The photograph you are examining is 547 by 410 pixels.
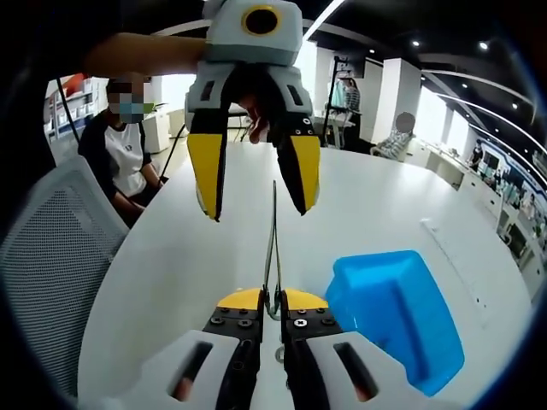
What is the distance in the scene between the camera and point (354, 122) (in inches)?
76.71

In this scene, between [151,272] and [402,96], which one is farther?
[402,96]

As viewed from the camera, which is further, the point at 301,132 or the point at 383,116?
the point at 383,116

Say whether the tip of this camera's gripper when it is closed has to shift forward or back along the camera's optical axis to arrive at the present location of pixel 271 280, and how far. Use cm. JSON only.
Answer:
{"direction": "forward", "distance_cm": 6.7}

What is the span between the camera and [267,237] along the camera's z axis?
0.814ft

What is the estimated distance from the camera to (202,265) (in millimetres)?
197

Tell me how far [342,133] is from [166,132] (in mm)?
3045

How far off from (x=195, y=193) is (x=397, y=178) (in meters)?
0.606

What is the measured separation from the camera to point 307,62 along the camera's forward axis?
2872 mm

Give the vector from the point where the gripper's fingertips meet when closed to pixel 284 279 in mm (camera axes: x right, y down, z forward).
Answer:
(7, 19, 68)

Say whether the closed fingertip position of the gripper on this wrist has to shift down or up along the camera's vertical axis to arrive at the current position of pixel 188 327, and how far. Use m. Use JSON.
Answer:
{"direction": "down", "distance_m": 0.053}

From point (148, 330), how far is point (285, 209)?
0.266 meters

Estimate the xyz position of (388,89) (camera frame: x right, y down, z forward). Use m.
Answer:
(2.521, -2.653, 2.748)

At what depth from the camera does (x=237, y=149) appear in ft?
1.810

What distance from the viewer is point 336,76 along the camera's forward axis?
1411 mm

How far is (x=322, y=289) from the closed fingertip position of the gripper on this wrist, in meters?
0.084

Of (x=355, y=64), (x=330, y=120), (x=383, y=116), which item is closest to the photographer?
(x=355, y=64)

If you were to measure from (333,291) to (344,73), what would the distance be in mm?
1936

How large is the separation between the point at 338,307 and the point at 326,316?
0.087m

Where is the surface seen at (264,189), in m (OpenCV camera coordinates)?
(-0.021, -0.039, 0.356)

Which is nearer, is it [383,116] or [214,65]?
[214,65]

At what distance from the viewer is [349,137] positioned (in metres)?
2.077

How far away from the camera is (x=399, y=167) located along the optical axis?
609 millimetres

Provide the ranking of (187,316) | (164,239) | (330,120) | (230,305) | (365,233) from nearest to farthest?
1. (230,305)
2. (187,316)
3. (164,239)
4. (365,233)
5. (330,120)

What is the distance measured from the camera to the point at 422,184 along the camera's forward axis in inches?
19.72

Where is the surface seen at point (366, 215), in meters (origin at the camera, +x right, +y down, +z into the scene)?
(0.172, 0.013, 0.310)

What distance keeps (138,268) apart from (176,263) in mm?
58
